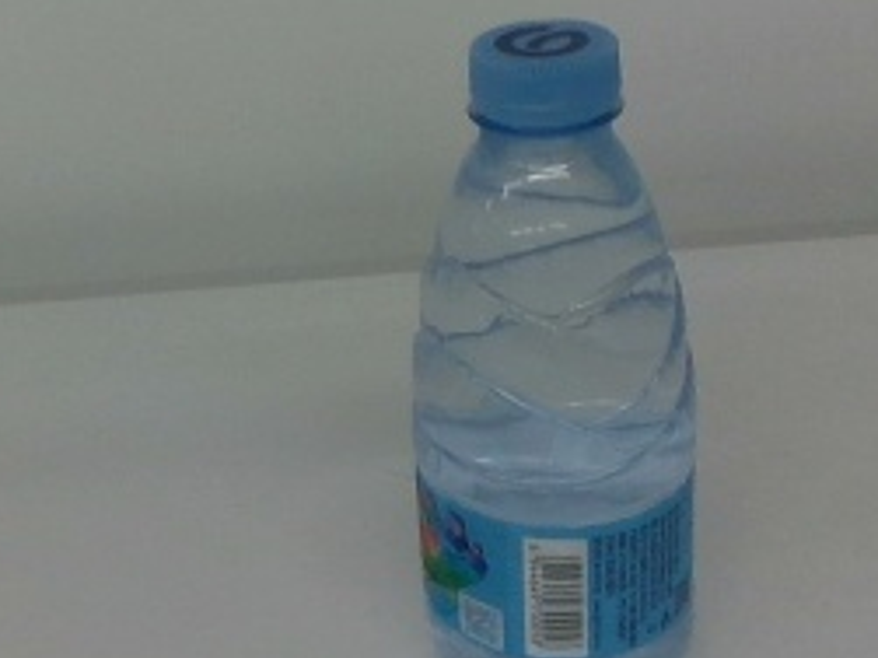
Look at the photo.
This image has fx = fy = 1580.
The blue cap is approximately 2.9 cm in width.
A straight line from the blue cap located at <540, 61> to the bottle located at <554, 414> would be 7.5 cm long.
